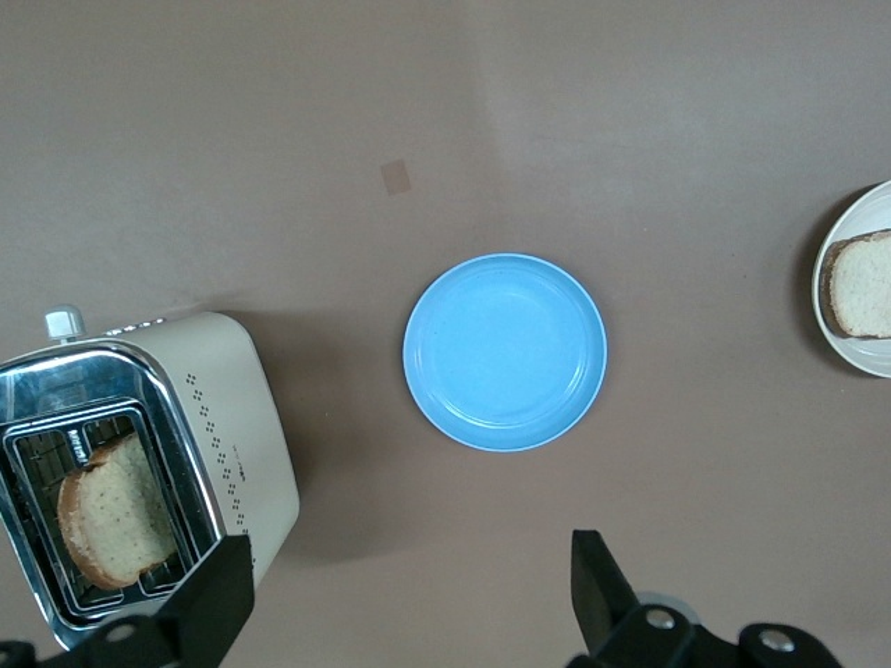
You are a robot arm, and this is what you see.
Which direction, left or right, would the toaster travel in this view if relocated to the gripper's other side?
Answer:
Right.
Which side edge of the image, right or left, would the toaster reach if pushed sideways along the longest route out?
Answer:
Right.
